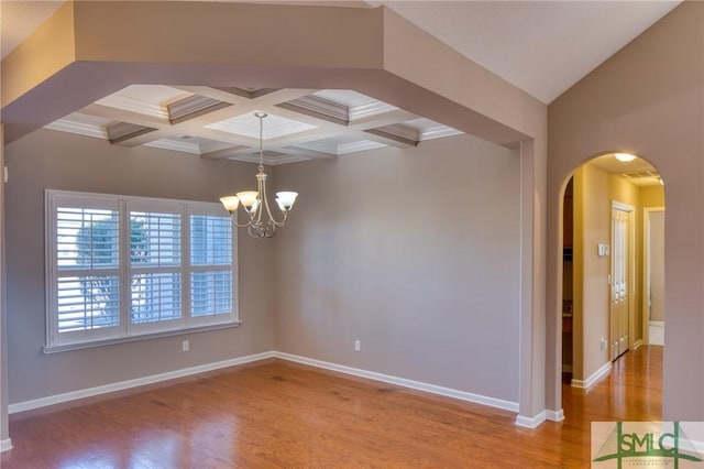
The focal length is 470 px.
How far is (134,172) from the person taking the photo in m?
5.25

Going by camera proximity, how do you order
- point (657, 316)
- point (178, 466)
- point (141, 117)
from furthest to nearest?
point (657, 316) > point (141, 117) > point (178, 466)

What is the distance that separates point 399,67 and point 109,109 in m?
2.59

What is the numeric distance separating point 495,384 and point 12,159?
16.7 feet

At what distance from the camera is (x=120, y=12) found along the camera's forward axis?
2.33 metres

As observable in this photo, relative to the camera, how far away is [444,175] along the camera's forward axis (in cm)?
497

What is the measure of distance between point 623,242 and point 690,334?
361cm

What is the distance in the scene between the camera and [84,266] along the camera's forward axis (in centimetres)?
479

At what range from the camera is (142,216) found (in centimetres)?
525

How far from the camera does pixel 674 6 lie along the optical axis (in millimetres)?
3527

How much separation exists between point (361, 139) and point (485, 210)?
5.43 feet

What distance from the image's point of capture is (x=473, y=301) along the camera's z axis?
15.7 feet

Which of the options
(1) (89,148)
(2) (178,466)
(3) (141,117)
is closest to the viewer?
(2) (178,466)

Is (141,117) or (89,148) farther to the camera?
(89,148)

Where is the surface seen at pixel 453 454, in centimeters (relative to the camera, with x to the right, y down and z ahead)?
(76, 164, 353)

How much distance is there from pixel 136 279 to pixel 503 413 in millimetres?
4037

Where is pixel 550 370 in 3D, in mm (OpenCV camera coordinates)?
(1778, 1216, 4227)

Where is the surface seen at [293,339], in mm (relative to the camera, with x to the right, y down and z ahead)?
(-806, 1440, 6469)

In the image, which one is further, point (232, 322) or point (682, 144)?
point (232, 322)

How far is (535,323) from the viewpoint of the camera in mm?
4066

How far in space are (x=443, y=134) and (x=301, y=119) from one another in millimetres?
1654

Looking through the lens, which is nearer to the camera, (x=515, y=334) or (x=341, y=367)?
(x=515, y=334)

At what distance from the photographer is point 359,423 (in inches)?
164
